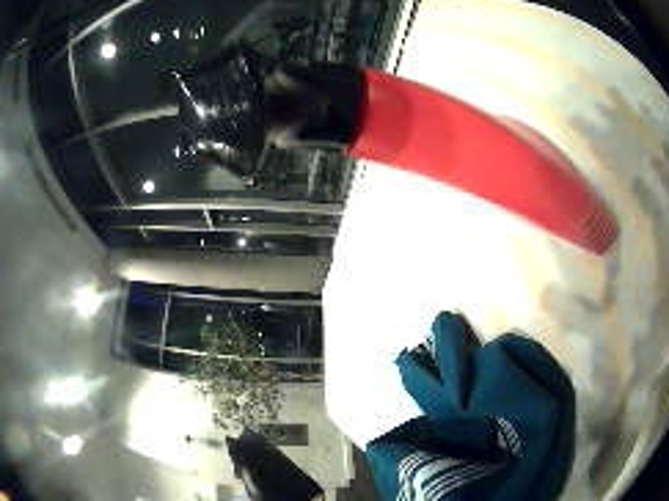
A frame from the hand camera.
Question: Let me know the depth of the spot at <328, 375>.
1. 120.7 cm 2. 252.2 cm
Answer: 1

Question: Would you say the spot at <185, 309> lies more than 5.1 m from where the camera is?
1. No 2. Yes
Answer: 1

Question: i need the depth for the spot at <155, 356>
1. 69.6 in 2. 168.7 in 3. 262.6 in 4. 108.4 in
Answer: 4

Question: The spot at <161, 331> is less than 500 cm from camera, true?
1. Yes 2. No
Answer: 1

